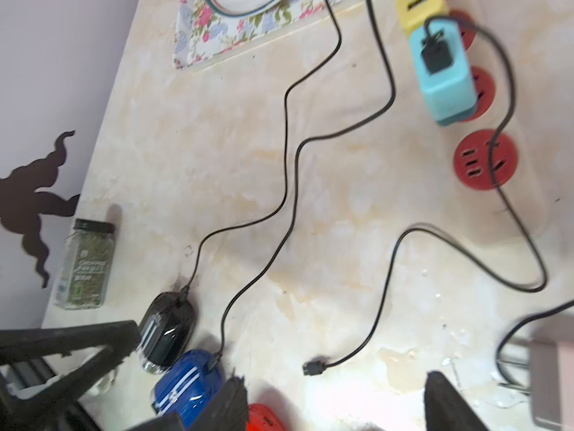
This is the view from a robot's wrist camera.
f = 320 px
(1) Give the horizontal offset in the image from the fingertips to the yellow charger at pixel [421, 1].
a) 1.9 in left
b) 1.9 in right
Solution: b)
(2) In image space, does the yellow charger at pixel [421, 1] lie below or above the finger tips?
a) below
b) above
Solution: b)
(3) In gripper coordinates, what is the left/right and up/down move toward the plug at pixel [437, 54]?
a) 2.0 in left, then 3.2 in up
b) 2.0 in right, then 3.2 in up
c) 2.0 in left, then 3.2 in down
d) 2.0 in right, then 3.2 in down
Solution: b)
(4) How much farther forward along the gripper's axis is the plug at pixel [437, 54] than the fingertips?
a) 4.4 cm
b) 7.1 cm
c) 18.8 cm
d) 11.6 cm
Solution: d)
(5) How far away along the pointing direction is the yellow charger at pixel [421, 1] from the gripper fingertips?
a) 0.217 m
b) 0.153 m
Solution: b)
